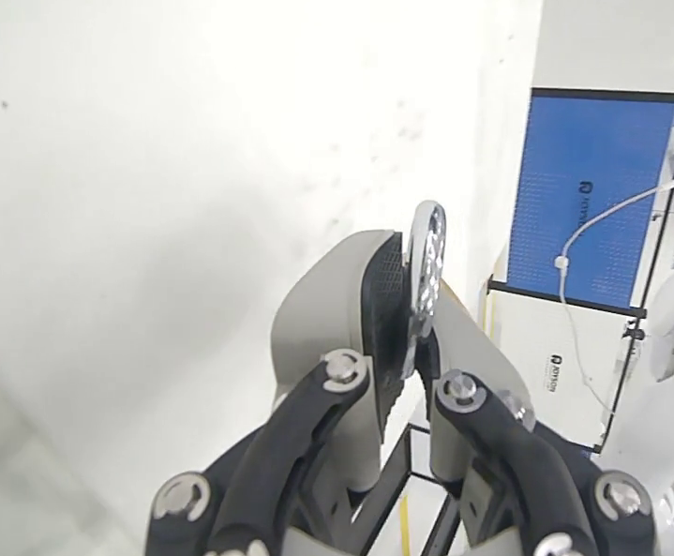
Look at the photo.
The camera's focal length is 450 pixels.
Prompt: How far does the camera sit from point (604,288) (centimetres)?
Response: 286.1

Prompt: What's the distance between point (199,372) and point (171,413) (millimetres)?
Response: 14

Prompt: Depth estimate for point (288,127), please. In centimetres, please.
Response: 15.2

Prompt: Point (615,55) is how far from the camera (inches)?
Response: 88.4

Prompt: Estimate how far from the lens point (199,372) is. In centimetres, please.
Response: 14.5

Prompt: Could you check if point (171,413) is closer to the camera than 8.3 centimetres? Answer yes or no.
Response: no

